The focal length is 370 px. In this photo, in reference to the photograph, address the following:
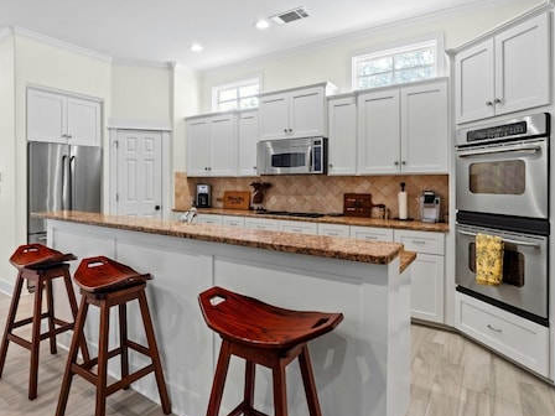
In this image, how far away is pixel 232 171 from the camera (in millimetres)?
4939

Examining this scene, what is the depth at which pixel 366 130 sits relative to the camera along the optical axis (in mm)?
3976

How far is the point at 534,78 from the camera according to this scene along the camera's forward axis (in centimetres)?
261

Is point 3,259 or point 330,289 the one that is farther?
point 3,259

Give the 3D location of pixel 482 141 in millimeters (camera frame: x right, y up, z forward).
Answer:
(1538, 511, 2971)

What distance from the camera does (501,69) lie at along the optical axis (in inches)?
112

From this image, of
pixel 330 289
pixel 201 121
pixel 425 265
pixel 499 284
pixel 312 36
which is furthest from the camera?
pixel 201 121

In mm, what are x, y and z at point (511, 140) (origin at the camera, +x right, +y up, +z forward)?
(1612, 479, 2755)

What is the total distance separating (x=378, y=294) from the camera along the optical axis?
146cm

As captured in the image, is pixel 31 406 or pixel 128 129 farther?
pixel 128 129

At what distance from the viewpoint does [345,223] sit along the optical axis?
380 cm

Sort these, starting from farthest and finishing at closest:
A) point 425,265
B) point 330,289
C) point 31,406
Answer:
point 425,265 > point 31,406 > point 330,289

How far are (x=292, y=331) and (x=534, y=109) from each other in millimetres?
2363

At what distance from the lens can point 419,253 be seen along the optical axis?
351 centimetres

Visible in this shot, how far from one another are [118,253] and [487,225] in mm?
2694

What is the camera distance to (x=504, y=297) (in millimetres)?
2878

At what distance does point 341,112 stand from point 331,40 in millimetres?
978

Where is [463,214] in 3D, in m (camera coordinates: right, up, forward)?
(1.50, -0.05, 3.20)

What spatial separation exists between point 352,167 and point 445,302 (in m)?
1.56

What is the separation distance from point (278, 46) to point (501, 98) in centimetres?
268

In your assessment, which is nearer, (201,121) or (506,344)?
(506,344)

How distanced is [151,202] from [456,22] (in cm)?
417

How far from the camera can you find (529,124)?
8.59 feet
